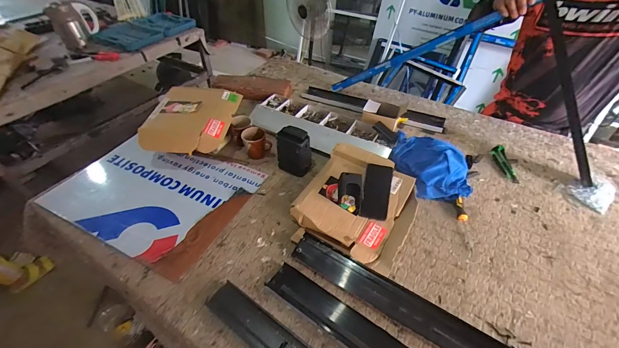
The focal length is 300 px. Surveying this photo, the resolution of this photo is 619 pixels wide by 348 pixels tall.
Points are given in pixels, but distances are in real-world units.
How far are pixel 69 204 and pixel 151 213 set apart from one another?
318mm

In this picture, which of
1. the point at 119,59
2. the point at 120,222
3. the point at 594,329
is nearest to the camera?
the point at 594,329

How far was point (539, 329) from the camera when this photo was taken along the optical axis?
631mm

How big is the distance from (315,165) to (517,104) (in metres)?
0.824

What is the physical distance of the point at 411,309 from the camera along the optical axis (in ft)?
2.093

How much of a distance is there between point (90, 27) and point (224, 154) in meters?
1.507

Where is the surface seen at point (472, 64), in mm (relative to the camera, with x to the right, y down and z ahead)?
(1279, -857, 2335)

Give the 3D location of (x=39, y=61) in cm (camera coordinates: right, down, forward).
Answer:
(-142.7, -59.5, 157.6)

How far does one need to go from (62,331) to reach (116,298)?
0.754 ft

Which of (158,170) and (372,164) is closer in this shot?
(372,164)

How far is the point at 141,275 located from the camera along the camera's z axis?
0.708 m

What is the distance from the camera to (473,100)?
2.417 m

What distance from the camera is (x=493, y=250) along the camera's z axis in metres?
0.763

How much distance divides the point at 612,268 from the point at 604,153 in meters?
0.512

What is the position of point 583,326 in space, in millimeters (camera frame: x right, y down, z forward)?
(582, 324, 632)

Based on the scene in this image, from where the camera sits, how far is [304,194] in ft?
2.782

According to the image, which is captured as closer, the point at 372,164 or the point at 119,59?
the point at 372,164

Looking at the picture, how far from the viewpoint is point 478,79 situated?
235.2 centimetres

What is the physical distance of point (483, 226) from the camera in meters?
0.816

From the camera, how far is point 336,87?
4.407ft

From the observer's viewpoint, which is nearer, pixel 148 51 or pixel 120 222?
pixel 120 222

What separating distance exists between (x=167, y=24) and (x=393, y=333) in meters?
2.329

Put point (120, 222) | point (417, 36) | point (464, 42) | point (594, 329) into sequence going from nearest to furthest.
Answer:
1. point (594, 329)
2. point (120, 222)
3. point (464, 42)
4. point (417, 36)
